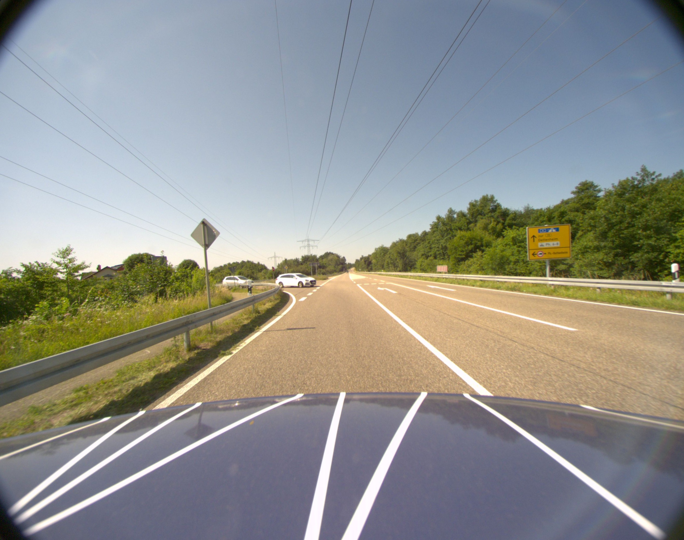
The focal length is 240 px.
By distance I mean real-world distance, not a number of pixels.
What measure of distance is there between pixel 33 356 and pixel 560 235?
68.0ft

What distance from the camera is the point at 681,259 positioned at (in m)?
13.9

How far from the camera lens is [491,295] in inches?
498

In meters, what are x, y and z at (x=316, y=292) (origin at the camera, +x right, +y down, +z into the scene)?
(-2.09, 1.55, 18.43)

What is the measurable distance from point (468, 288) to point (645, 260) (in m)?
11.1

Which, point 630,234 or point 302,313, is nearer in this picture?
point 302,313

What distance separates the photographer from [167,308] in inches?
425

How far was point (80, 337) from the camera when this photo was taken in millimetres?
6341

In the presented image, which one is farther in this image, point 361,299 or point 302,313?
point 361,299

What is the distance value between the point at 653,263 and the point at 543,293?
512 inches

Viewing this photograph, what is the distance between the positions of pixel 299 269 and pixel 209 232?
59806 millimetres

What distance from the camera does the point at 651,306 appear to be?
734 centimetres

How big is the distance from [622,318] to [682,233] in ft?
48.1

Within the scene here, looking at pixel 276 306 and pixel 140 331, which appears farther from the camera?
pixel 276 306

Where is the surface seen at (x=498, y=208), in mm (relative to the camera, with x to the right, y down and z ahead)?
(33628, -13758, 51954)

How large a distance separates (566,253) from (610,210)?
28.7 feet

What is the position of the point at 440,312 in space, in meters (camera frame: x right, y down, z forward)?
(3.51, 1.44, 8.66)

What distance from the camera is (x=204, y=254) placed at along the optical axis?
6.07m

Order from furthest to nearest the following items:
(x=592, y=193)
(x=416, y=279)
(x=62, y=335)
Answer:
(x=592, y=193) → (x=416, y=279) → (x=62, y=335)

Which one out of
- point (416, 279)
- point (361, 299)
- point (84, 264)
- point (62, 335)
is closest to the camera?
point (62, 335)

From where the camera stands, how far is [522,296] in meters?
11.7

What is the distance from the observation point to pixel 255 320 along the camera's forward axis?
808 cm

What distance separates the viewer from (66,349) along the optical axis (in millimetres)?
5600
